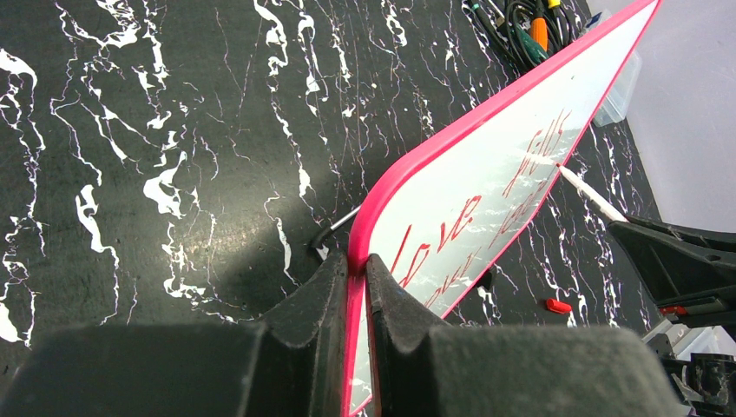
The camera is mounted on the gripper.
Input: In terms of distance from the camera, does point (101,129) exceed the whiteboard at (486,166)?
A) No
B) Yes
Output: B
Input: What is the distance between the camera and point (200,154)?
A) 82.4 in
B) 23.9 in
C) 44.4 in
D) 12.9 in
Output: D
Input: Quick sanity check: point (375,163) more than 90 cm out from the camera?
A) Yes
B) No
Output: B
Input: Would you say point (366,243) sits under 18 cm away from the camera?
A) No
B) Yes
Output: B
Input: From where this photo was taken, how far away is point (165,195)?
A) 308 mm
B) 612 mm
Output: A
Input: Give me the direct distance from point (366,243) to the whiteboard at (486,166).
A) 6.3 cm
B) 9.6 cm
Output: B
